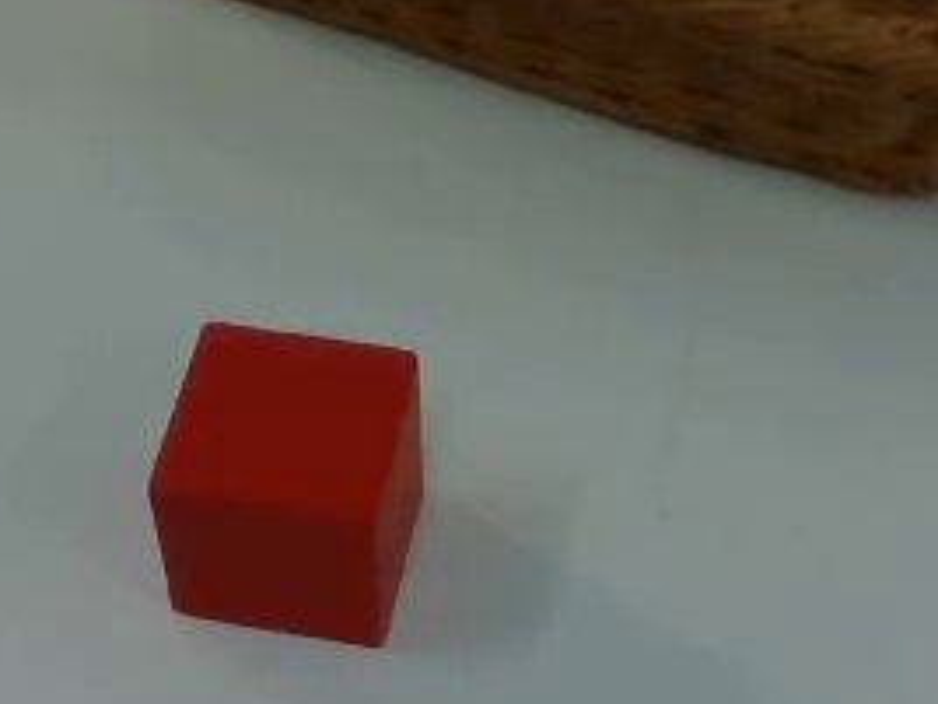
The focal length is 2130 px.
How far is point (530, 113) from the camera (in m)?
0.586
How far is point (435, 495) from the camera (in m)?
0.500
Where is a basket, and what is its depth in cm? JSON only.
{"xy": [617, 43], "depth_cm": 55.2}
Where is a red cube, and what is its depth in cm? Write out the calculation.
Location: (292, 481)
Edges: (262, 629), (310, 339)
Size in pixels = sqrt((310 - 262)^2 + (629 - 339)^2) = 294 px
Real size: about 6.6 cm
Distance = focal length * real size / size in pixels = 2130 * 6.6 / 294 = 47.8 cm
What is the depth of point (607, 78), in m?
0.567
